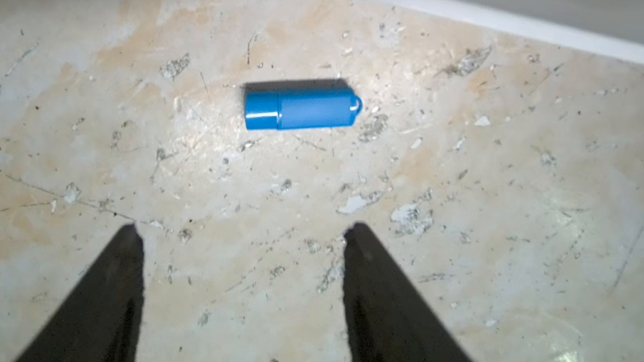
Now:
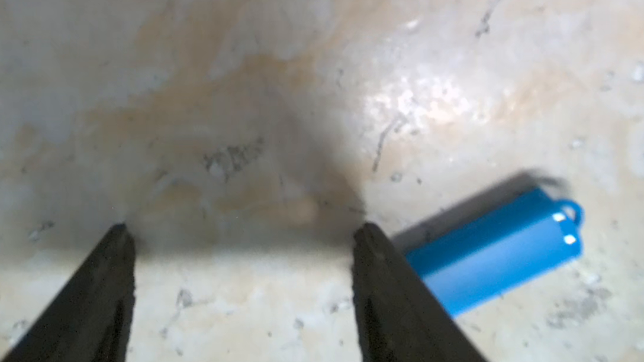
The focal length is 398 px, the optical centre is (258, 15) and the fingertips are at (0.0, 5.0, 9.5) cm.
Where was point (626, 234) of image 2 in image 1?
[385, 81]
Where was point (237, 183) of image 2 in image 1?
[179, 81]
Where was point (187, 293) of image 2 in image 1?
[162, 151]
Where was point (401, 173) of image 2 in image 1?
[262, 63]
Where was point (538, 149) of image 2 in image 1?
[328, 40]
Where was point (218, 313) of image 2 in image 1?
[180, 161]
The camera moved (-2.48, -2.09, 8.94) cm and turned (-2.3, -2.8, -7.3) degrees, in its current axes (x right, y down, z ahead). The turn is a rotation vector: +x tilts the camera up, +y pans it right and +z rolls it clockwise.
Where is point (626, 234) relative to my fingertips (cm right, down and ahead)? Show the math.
In image 1: (385, 81)
Lens distortion: small
With the camera's turn undone = (385, 81) rotated by (2.3, 2.8, 7.3) degrees = (397, 83)
Shift in x = 397 − 626 = -229 px
Pixels from centre = 397 − 258 = 139 px
Depth = (focal length × move right − pixels from centre × move ahead) / shift = (398 × (-2.48) − 139 × 8.94) / (-229) = (-987.04 − 1242.66) / (-229) = -2229.7 / (-229) = 9.7 cm
Right of the camera ≈ 9.1 cm
Down from the camera ≈ 5.0 cm
From the fingertips = (right, down, depth) − fingertips = (9.1, 5.0, 9.7) − (0.0, 5.0, 9.5) = (9.1, 0.0, 0.2) cm
Would closing now pinch that exact spot? no
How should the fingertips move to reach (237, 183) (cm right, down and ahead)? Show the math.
In image 1: (179, 81)
Lens distortion: small
With the camera's turn undone = (179, 81) rotated by (2.3, 2.8, 7.3) degrees = (193, 55)
Shift in y = 55 − 183 = -128 px
Pixels from centre = 55 − 15 = 40 px
Depth = (focal length × move down − pixels from centre × move ahead) / shift = (398 × (-2.09) − 40 × 8.94) / (-128) = (-831.82 − 357.6) / (-128) = -1189.42 / (-128) = 9.3 cm
Right of the camera ≈ -0.5 cm
Down from the camera ≈ 3.7 cm
From the fingertips = (right, down, depth) − fingertips = (-0.5, 3.7, 9.3) − (0.0, 5.0, 9.5) = (-0.5, -1.3, -0.2) cm
Would closing now pinch that exact spot? maybe
